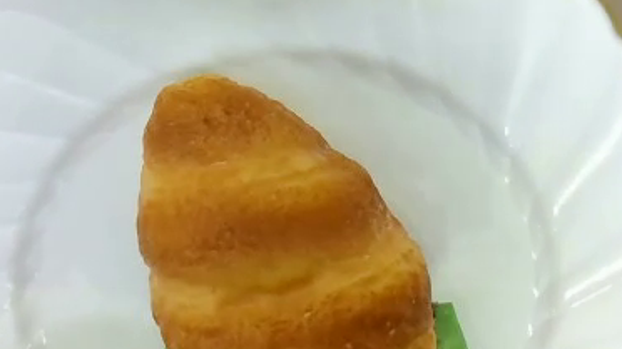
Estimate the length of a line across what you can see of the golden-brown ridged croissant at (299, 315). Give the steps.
Real size ~ 5.6 cm
Edges: (164, 344), (428, 288)
Size in the image = sqrt((428 - 164)**2 + (344 - 288)**2) = 270 px
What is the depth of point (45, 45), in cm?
12.5
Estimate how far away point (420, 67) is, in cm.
12.8
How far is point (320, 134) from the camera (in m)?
0.125
